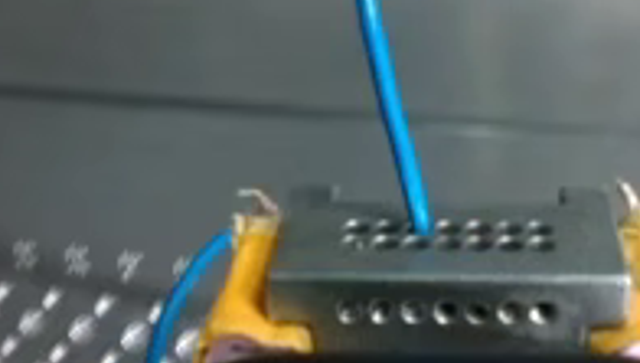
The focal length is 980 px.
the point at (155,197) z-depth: 31.4 centimeters.
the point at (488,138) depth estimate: 26.5 centimeters.
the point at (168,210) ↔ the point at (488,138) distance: 10.7 centimeters.
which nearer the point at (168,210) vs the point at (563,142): The point at (563,142).
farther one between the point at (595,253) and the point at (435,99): The point at (435,99).
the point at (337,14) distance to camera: 27.3 centimeters.
